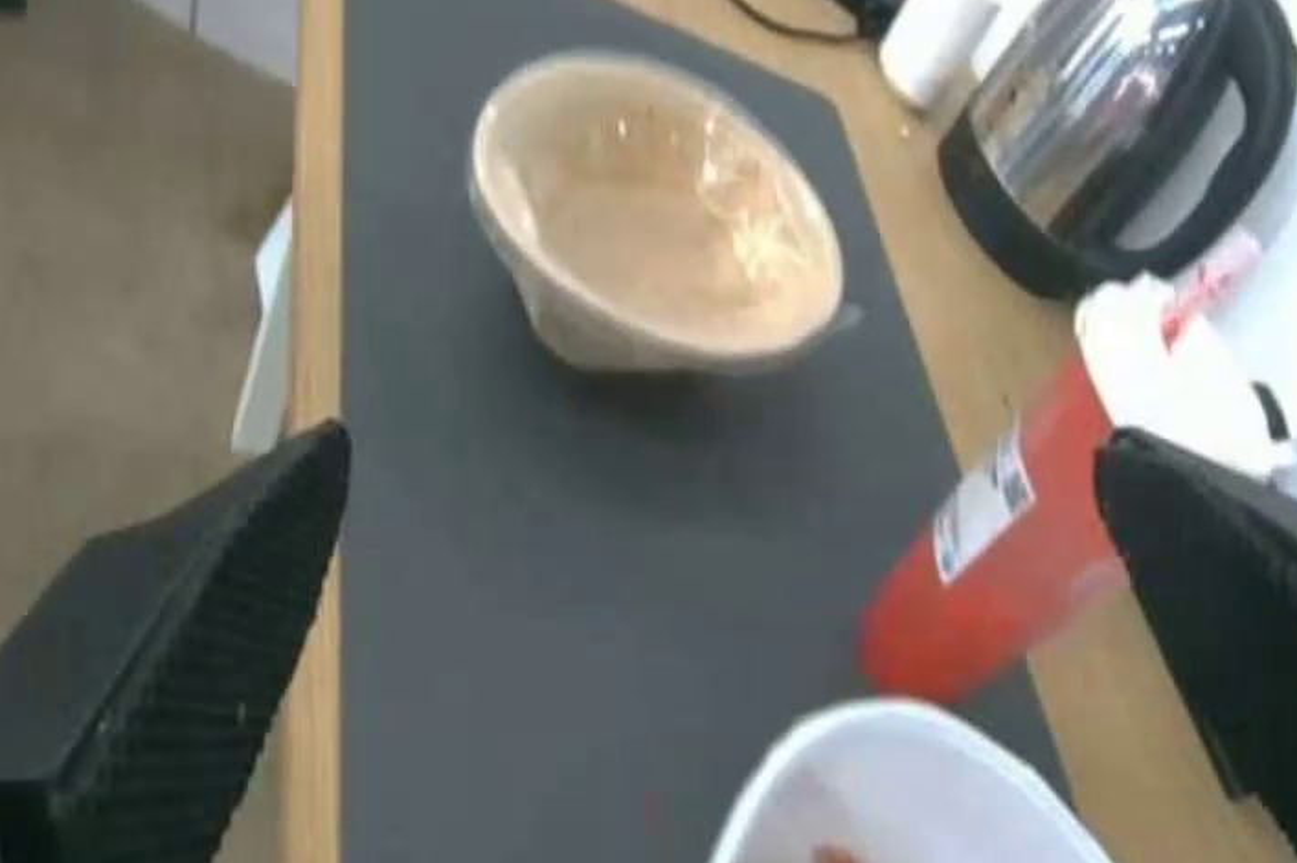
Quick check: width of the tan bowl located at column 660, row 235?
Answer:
around 15.1 centimeters
